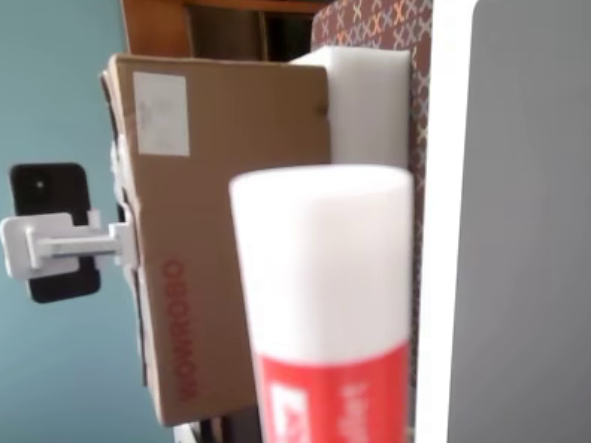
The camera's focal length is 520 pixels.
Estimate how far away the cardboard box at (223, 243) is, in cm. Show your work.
True size: about 45.5 cm
Edges: (214, 61), (233, 409)
Apparent size = sqrt((233 - 214)^2 + (409 - 61)^2) = 349 px
Depth = focal length * true size / apparent size = 520 * 45.5 / 349 = 67.8 cm
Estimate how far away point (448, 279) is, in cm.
44.6
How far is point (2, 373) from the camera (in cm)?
309.7
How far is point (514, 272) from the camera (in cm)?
36.2
